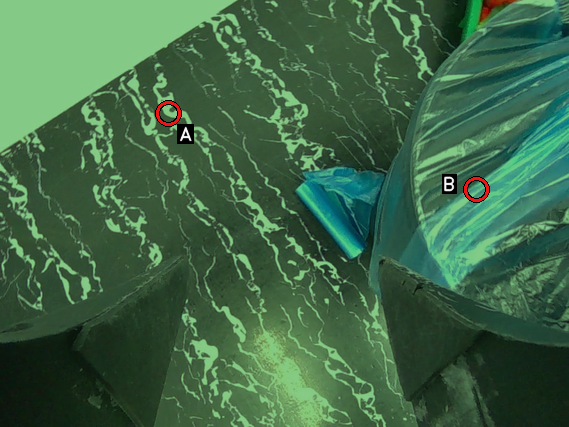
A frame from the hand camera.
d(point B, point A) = 44.0 cm
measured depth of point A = 50.8 cm
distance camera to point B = 19.9 cm
